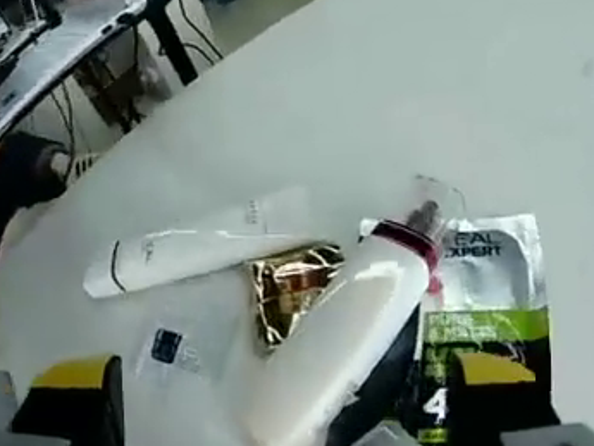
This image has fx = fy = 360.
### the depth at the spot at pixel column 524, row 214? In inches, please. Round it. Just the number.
8

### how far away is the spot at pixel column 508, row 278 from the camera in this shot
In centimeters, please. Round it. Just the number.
18

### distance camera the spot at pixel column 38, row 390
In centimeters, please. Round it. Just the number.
7

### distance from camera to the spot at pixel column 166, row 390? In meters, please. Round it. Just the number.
0.20

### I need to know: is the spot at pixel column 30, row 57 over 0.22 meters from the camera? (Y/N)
Y

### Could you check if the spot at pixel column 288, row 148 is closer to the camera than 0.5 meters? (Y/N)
Y

